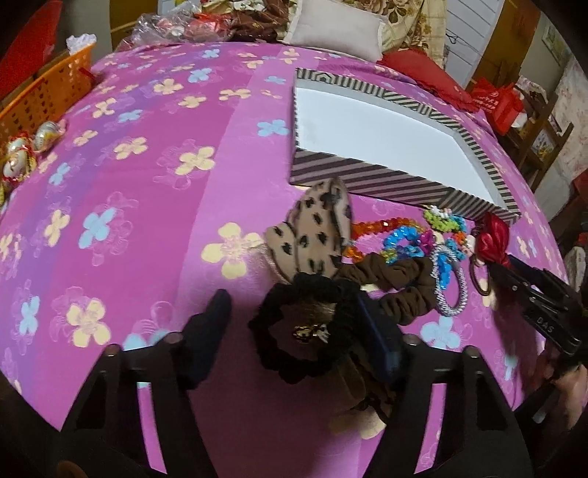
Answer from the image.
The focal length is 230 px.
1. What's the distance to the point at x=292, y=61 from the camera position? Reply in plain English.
Approximately 34.6 cm.
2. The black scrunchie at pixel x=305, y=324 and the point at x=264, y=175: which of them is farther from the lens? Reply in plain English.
That would be the point at x=264, y=175.
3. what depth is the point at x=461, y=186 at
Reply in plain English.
It's 24.0 cm away.
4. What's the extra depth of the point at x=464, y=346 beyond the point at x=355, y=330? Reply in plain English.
Estimated 3.3 cm.
